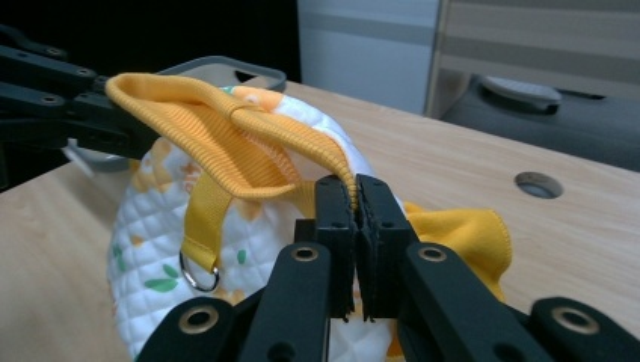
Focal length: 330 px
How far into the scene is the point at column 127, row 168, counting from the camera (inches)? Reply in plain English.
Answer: The distance between the lens and the point at column 127, row 168 is 12.7 inches.
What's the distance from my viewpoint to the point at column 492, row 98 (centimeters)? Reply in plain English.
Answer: The point at column 492, row 98 lies at roughly 169.3 centimeters from the camera.
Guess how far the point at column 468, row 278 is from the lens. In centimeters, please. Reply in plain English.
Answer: Relative to the camera, the point at column 468, row 278 sits at a depth of 6.2 centimeters.
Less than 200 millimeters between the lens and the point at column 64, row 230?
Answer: no
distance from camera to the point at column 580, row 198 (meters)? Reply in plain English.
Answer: The z-distance from the camera to the point at column 580, row 198 is 0.354 meters.
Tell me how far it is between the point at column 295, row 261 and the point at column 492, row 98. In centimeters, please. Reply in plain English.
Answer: Measured point to point, the point at column 295, row 261 and the point at column 492, row 98 are 191.1 centimeters apart.
